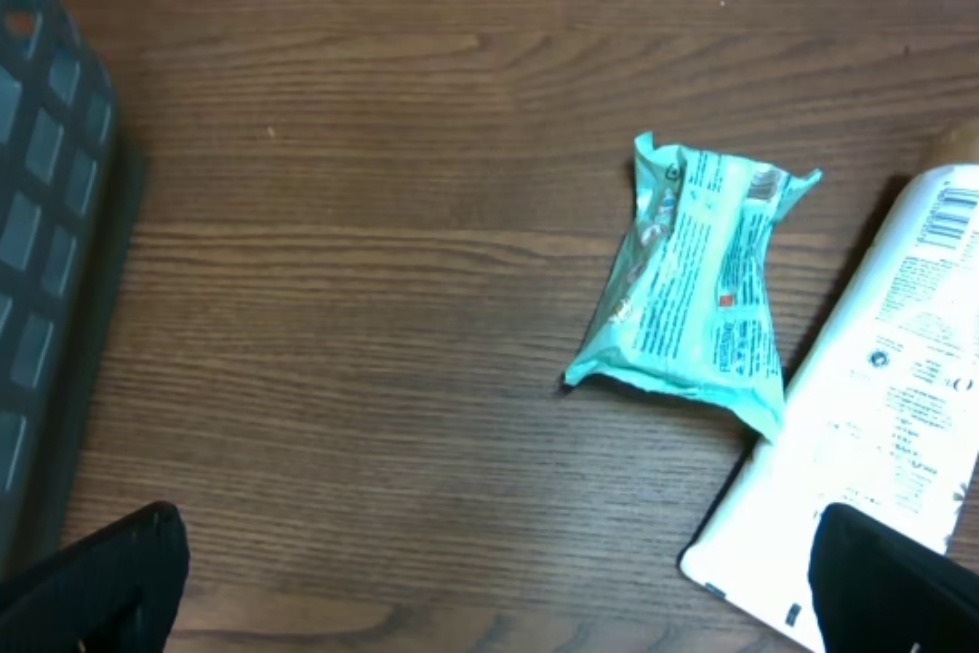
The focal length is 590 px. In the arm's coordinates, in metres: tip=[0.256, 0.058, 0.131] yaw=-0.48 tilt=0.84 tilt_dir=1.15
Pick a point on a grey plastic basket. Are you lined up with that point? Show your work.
Grey plastic basket: at (9, 93)
Going straight down, the gripper lands at: (510, 553)
Gap right in the picture: about -0.165 m
Gap up in the picture: about 0.141 m
Picture right, in the arm's axes = (cos(yaw), sin(yaw)) = (cos(-0.48), sin(-0.48)) = (0.887, -0.462)
Picture up, in the arm's axes = (-sin(yaw), cos(yaw)) = (0.462, 0.887)
Move = gap right * picture right + gap up * picture up = -0.165 * (0.887, -0.462) + 0.141 * (0.462, 0.887) = (-0.081, 0.201) m
New position = tip + move = (0.256, 0.058) + (-0.081, 0.201) = (0.175, 0.259) m
Distance to move = sqrt((-0.081)^2 + 0.201^2) = 0.217 m
Lined up (within 0.02 m)? 0.217 >= 0.02, so no
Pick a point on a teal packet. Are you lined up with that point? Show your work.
Teal packet: at (678, 341)
Going straight down, the gripper lands at: (510, 553)
Gap right in the picture: about 0.065 m
Gap up in the picture: about 0.073 m
Picture right, in the arm's axes = (cos(yaw), sin(yaw)) = (cos(-0.48), sin(-0.48)) = (0.887, -0.462)
Picture up, in the arm's axes = (-sin(yaw), cos(yaw)) = (0.462, 0.887)
Move = gap right * picture right + gap up * picture up = 0.065 * (0.887, -0.462) + 0.073 * (0.462, 0.887) = (0.091, 0.035) m
New position = tip + move = (0.256, 0.058) + (0.091, 0.035) = (0.347, 0.093) m
Distance to move = sqrt(0.091^2 + 0.035^2) = 0.097 m
Lined up (within 0.02 m)? 0.097 >= 0.02, so no
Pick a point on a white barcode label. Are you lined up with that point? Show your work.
White barcode label: at (956, 202)
Going straight down, the gripper lands at: (510, 553)
Gap right in the picture: about 0.167 m
Gap up in the picture: about 0.121 m
Picture right, in the arm's axes = (cos(yaw), sin(yaw)) = (cos(-0.48), sin(-0.48)) = (0.887, -0.462)
Picture up, in the arm's axes = (-sin(yaw), cos(yaw)) = (0.462, 0.887)
Move = gap right * picture right + gap up * picture up = 0.167 * (0.887, -0.462) + 0.121 * (0.462, 0.887) = (0.204, 0.030) m
New position = tip + move = (0.256, 0.058) + (0.204, 0.030) = (0.460, 0.088) m
Distance to move = sqrt(0.204^2 + 0.030^2) = 0.206 m
Lined up (within 0.02 m)? 0.206 >= 0.02, so no
